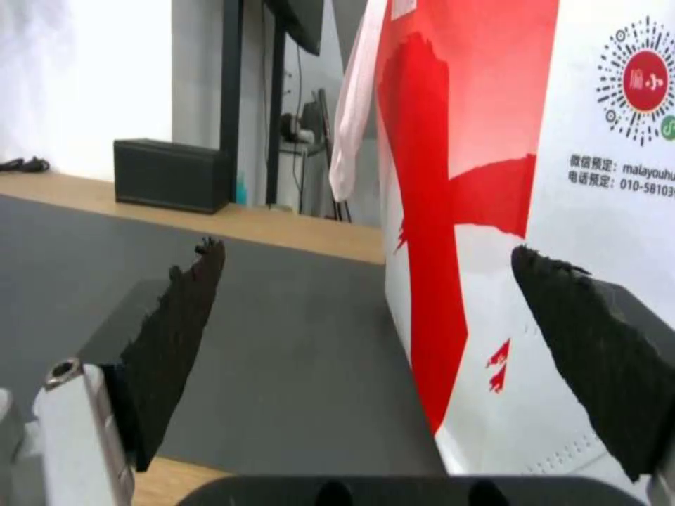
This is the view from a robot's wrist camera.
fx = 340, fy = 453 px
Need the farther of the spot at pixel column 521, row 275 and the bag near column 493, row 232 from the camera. bag near column 493, row 232
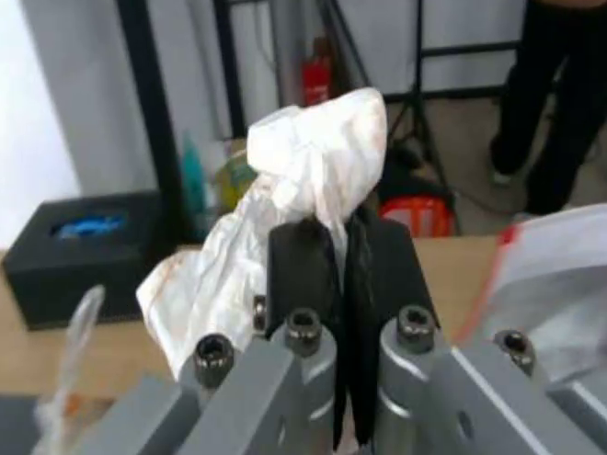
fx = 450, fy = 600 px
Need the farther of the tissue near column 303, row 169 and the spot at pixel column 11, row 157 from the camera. spot at pixel column 11, row 157
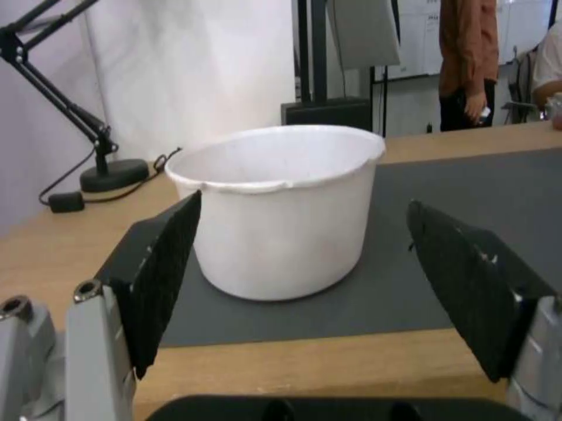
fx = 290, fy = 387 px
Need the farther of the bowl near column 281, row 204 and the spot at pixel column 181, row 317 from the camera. spot at pixel column 181, row 317
